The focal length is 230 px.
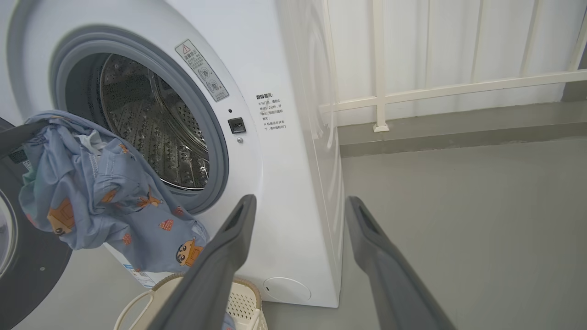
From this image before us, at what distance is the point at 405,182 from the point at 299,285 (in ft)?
1.720

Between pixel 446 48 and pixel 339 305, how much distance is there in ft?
2.938

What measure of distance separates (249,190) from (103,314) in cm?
62.2

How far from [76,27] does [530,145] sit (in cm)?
123.0

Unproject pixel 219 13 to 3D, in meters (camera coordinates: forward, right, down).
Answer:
(0.218, -0.073, -0.149)

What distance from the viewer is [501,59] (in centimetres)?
76.4

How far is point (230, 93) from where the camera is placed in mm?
280

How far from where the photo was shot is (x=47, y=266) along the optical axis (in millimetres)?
401

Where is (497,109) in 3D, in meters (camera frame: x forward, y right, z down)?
(0.892, 0.843, -0.223)

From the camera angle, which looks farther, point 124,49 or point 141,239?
point 141,239

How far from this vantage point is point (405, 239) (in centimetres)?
58.3

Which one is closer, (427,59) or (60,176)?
(60,176)

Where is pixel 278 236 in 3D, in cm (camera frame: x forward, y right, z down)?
(37.1, -2.4, 12.0)

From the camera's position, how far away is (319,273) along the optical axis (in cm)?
40.2

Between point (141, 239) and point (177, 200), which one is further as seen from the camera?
point (177, 200)

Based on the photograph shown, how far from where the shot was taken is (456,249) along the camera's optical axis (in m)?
0.524

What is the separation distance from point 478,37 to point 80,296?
1.539 metres

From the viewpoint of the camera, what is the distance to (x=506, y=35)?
0.723 metres

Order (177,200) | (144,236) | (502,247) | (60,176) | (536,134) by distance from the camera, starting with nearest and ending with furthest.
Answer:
(60,176), (144,236), (177,200), (502,247), (536,134)

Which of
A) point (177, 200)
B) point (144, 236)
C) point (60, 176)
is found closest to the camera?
point (60, 176)

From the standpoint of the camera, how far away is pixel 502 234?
1.717ft

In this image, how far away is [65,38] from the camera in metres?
0.294

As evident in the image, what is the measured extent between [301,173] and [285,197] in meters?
0.050
